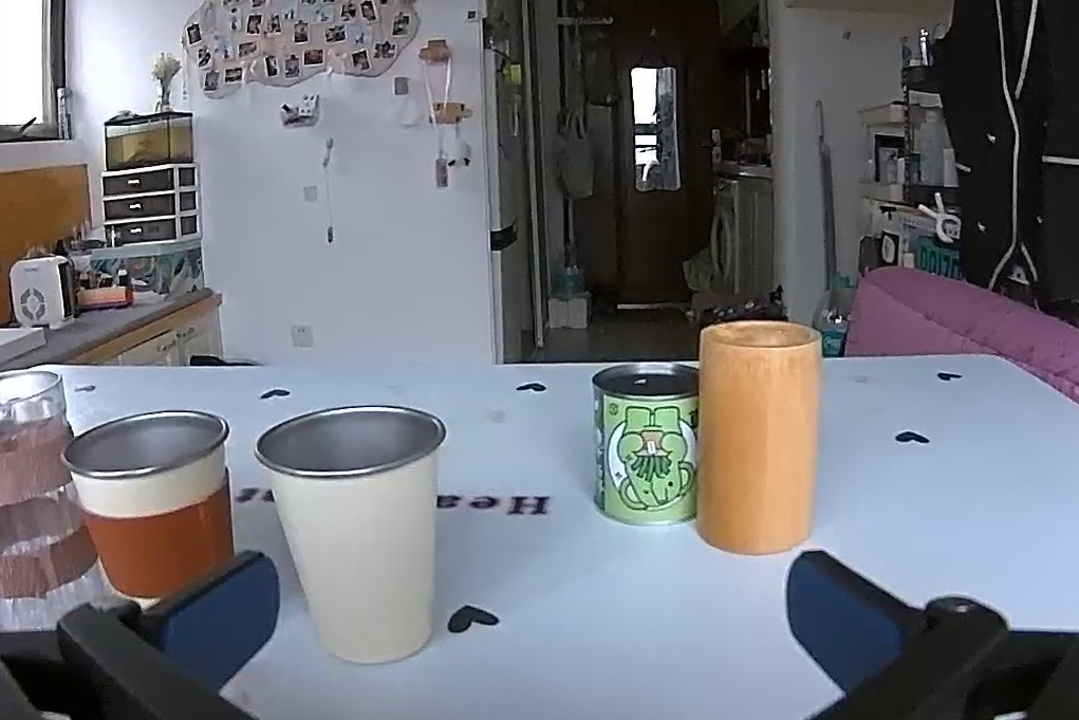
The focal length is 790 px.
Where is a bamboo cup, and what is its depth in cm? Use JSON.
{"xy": [760, 370], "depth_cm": 39.4}
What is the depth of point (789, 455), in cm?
40.5
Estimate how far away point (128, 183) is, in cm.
259.3
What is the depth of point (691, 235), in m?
4.657
